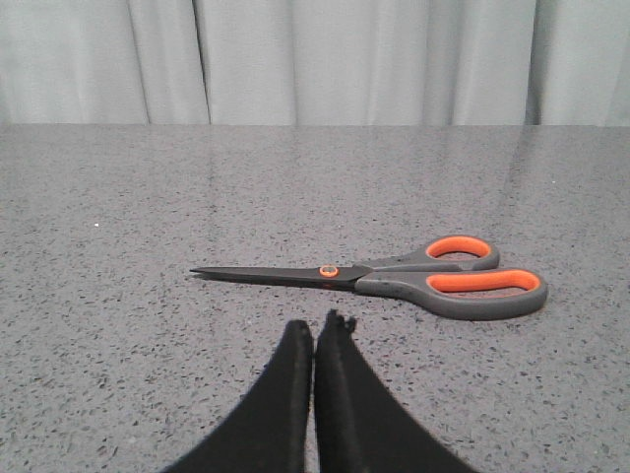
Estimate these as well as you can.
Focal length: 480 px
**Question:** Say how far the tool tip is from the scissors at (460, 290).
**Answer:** I'd put it at 18.5 cm.

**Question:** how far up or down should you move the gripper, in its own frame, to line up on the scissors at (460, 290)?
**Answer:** Go 6.6 cm down.

